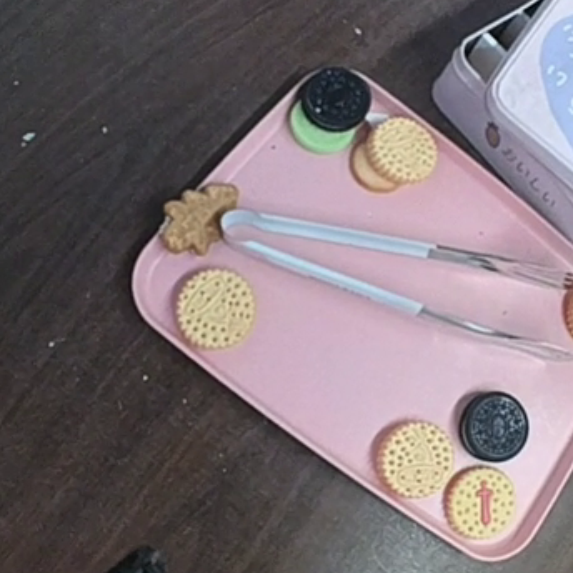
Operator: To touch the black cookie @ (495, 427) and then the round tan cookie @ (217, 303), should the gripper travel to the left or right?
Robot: left
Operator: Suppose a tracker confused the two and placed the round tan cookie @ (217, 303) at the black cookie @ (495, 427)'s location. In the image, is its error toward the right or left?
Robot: right
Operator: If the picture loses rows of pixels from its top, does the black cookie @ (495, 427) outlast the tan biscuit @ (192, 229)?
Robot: yes
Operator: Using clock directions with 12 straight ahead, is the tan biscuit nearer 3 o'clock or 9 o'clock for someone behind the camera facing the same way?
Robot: 9 o'clock
